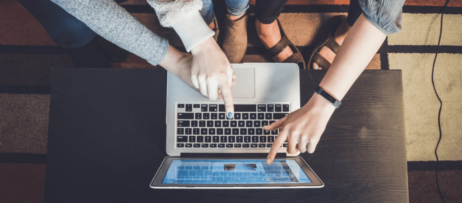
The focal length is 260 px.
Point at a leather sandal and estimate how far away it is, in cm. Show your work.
Pixel: (327, 43)
Endpoints: (311, 68), (341, 15)
Apparent size = √((341 − 311)² + (68 − 15)²) = 61 px
Physical size ≈ 21.5 cm
Depth = focal length × physical size / apparent size = 260 × 21.5 / 61 = 91.6 cm
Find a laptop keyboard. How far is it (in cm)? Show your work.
Pixel: (227, 129)
Endpoints: (177, 127), (288, 112)
Apparent size = √((288 − 177)² + (127 − 112)²) = 112 px
Physical size ≈ 25.4 cm
Depth = focal length × physical size / apparent size = 260 × 25.4 / 112 = 59.0 cm
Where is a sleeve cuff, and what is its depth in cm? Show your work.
Pixel: (191, 29)
Endpoints: (178, 16), (203, 40)
Apparent size = √((203 − 178)² + (40 − 16)²) = 35 px
Physical size ≈ 7.1 cm
Depth = focal length × physical size / apparent size = 260 × 7.1 / 35 = 52.7 cm
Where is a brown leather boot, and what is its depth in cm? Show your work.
Pixel: (235, 38)
Endpoints: (233, 62), (237, 19)
Apparent size = √((237 − 233)² + (62 − 19)²) = 43 px
Physical size ≈ 15.0 cm
Depth = focal length × physical size / apparent size = 260 × 15.0 / 43 = 90.7 cm
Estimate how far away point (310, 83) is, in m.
0.60
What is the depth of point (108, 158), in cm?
58.4
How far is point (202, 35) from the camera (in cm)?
53.2
